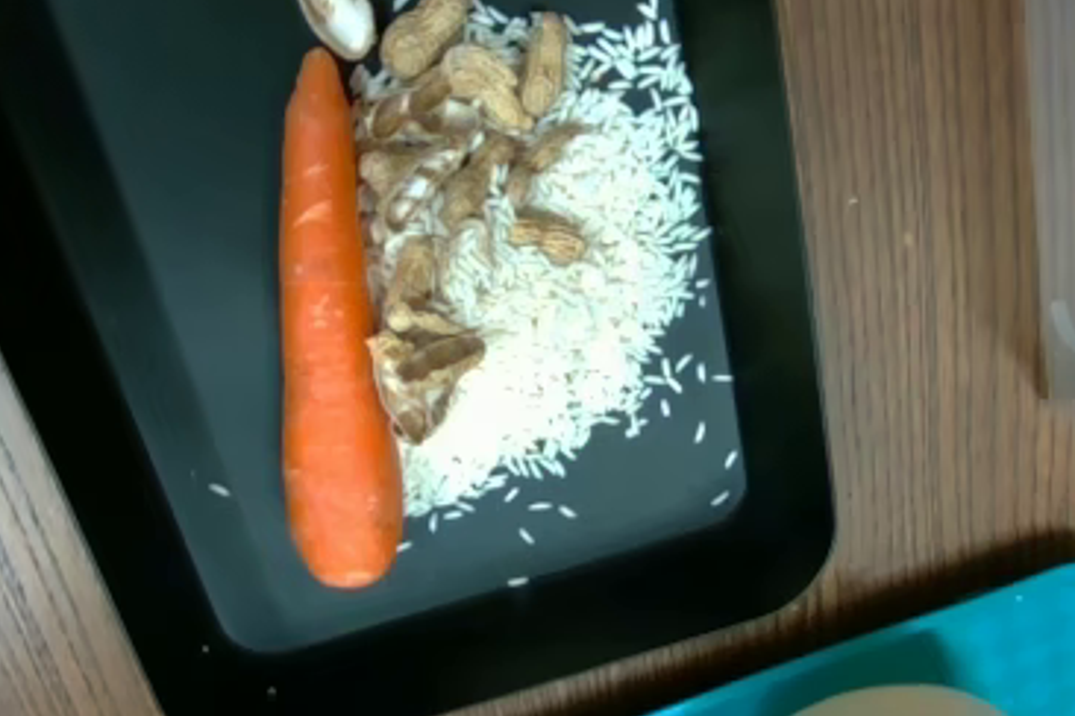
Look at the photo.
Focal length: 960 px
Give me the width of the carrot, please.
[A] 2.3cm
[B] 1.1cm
A
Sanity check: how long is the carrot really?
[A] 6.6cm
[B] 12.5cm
B
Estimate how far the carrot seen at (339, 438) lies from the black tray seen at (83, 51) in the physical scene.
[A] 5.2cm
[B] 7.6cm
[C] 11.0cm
C
